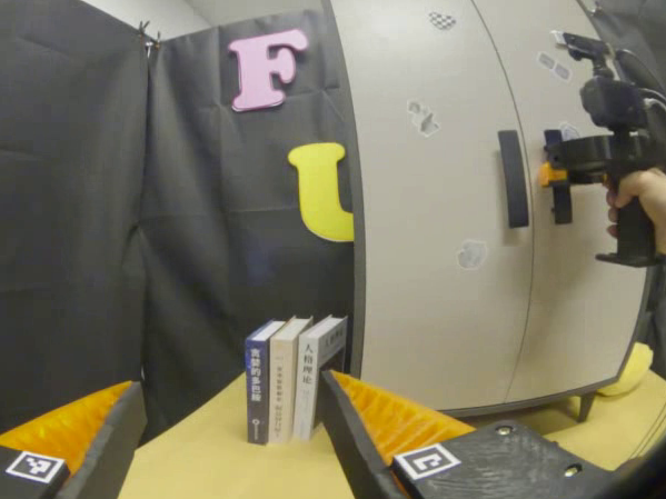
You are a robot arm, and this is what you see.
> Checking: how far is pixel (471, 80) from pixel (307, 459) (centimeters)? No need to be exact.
87
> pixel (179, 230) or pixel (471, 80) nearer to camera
pixel (471, 80)
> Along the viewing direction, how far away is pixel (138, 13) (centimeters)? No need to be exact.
161
